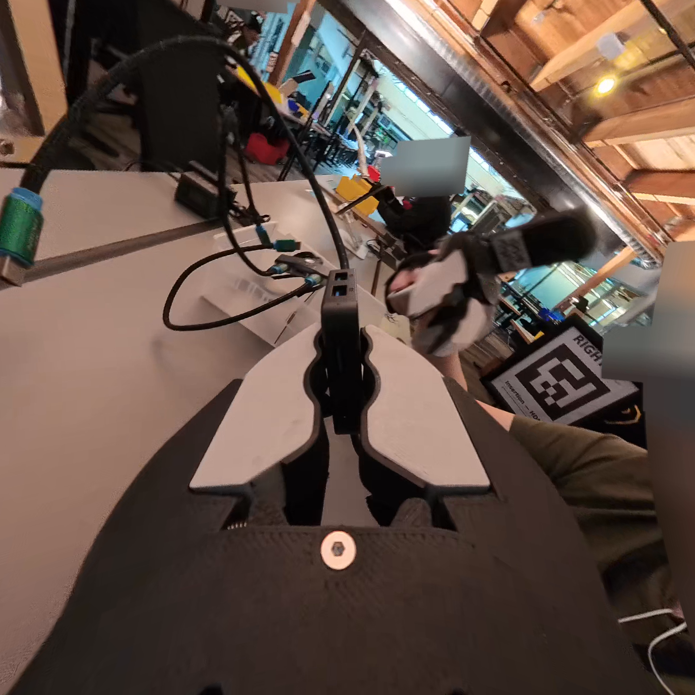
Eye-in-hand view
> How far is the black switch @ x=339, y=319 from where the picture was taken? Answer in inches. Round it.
4 inches
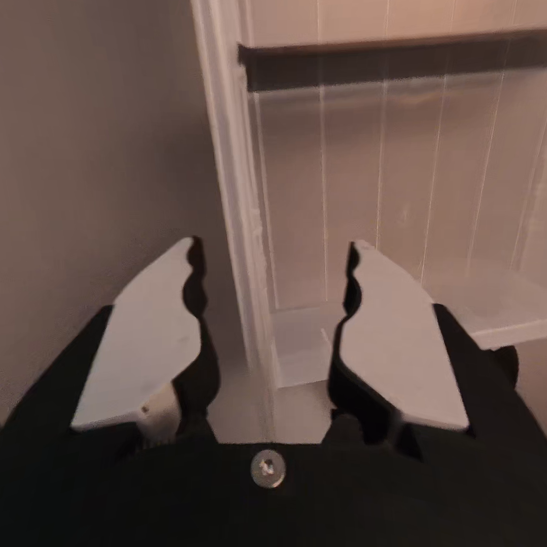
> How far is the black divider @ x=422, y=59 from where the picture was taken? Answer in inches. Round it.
6 inches
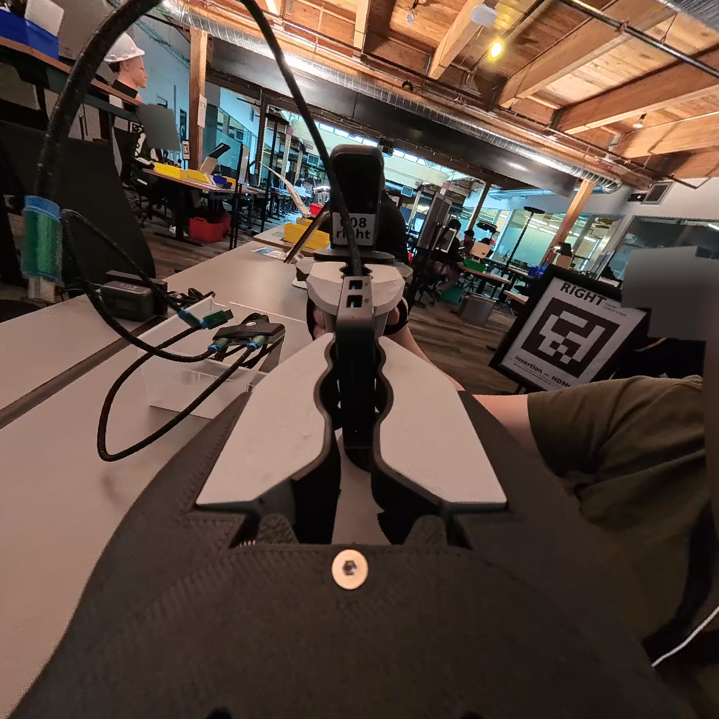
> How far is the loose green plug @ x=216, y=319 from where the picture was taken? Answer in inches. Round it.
16 inches
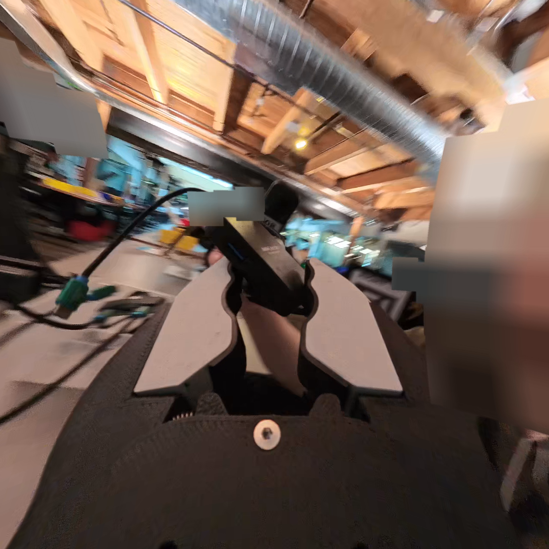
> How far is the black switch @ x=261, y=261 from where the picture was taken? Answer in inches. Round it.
4 inches
